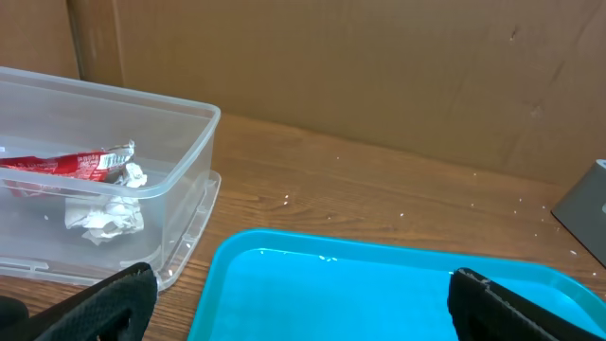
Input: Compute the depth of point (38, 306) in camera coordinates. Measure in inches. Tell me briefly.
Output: Roughly 8.8 inches from the viewpoint.
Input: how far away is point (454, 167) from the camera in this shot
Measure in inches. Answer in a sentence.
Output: Its depth is about 22.2 inches.
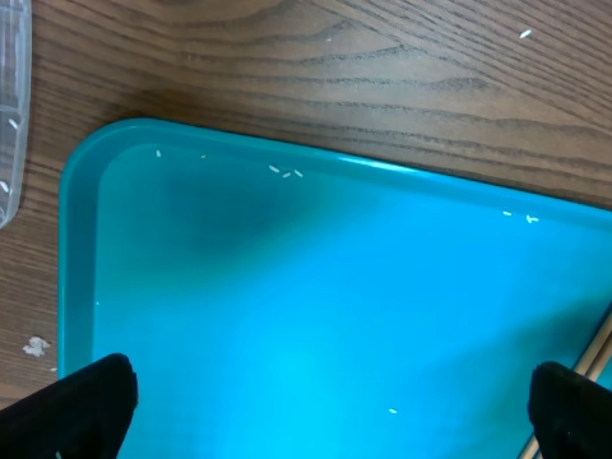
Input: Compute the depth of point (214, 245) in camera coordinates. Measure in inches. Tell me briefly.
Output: Roughly 10.0 inches from the viewpoint.
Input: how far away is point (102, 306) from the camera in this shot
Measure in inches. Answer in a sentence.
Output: Its depth is about 10.5 inches.
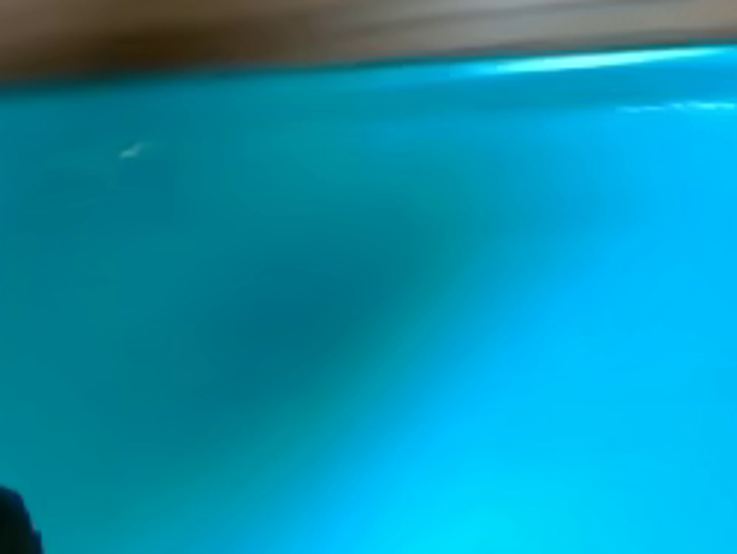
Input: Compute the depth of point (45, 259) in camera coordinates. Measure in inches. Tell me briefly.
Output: Roughly 10.8 inches from the viewpoint.
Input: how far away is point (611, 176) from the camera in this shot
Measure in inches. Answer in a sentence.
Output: Its depth is about 10.3 inches.
